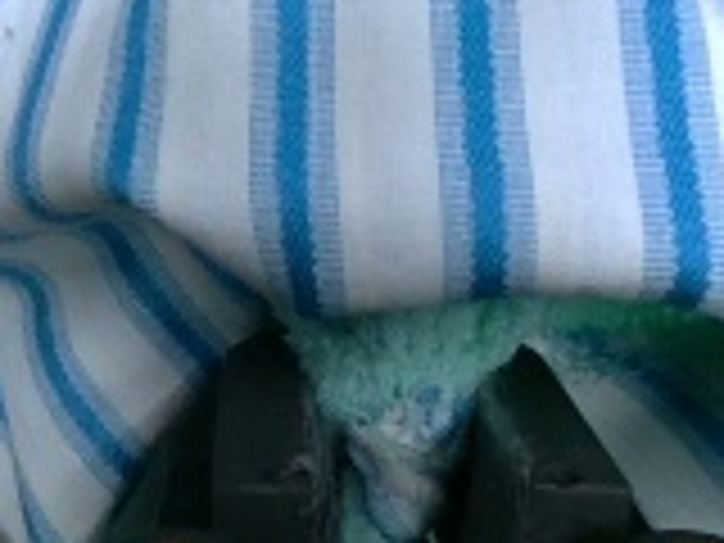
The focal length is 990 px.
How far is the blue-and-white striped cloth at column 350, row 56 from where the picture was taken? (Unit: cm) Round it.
8
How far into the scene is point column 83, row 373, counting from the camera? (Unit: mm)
96
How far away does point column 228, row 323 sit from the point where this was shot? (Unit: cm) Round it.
10
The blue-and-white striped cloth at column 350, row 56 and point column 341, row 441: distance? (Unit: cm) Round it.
4
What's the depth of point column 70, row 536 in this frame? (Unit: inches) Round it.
4
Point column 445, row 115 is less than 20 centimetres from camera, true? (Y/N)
Y
